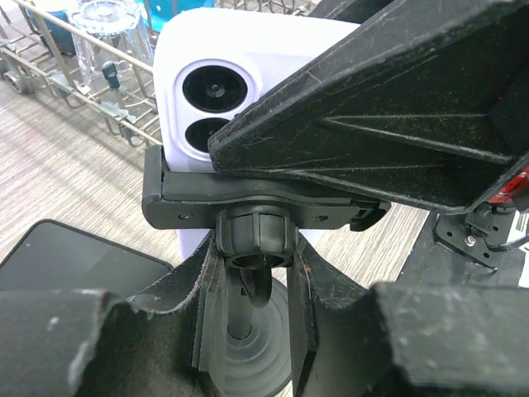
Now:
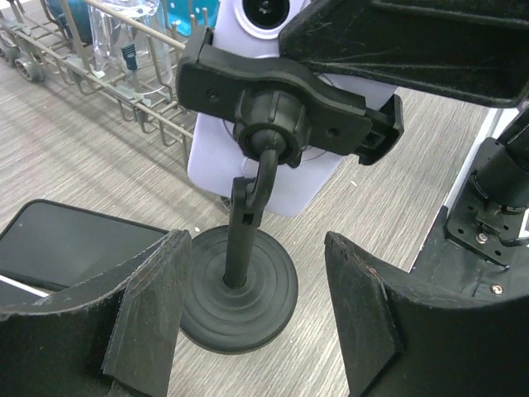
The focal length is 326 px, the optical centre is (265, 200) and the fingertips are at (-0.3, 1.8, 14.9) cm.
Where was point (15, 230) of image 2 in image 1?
[23, 250]
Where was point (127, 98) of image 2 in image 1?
[112, 116]
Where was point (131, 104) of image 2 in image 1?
[116, 121]
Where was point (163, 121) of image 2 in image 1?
[147, 138]
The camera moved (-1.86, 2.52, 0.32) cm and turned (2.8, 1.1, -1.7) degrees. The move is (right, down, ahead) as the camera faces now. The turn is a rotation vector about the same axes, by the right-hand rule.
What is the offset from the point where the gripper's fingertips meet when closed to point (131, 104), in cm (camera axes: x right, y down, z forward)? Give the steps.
In image 1: (116, 121)
Lens distortion: small
Corrected for the turn = (116, 121) rotated by (-2.8, -1.1, 1.7) degrees = (112, 133)
Shift in y = 133 - 104 = 29 px
Pixels from centre = 133 - 200 = -67 px
Depth = (focal length * move down - pixels from centre * move ahead) / shift = (326 * 2.52 - (-67) * 0.32) / 29 = (821.52 - (-21.44)) / 29 = 842.96 / 29 = 29.1 cm
Right of the camera = (x - centre x) * depth / focal length = (131 - 265) * 29.1 / 326 = -12.0 cm
Down from the camera = (y - centre y) * depth / focal length = (104 - 200) * 29.1 / 326 = -8.6 cm
From the fingertips = (right, down, depth) - fingertips = (-12.0, -8.6, 29.1) - (-0.3, 1.8, 14.9) = (-11.7, -10.4, 14.2) cm
Between the fingers? no
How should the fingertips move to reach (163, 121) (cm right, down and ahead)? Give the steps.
In image 1: (147, 138)
Lens distortion: small
Corrected for the turn = (147, 138) rotated by (-2.8, -1.1, 1.7) degrees = (143, 150)
Shift in y = 150 - 121 = 29 px
Pixels from centre = 150 - 200 = -50 px
Depth = (focal length * move down - pixels from centre * move ahead) / shift = (326 * 2.52 - (-50) * 0.32) / 29 = (821.52 - (-16)) / 29 = 837.52 / 29 = 28.9 cm
Right of the camera = (x - centre x) * depth / focal length = (163 - 265) * 28.9 / 326 = -9.0 cm
Down from the camera = (y - centre y) * depth / focal length = (121 - 200) * 28.9 / 326 = -7.0 cm
From the fingertips = (right, down, depth) - fingertips = (-9.0, -7.0, 28.9) - (-0.3, 1.8, 14.9) = (-8.7, -8.8, 14.0) cm
Between the fingers? no
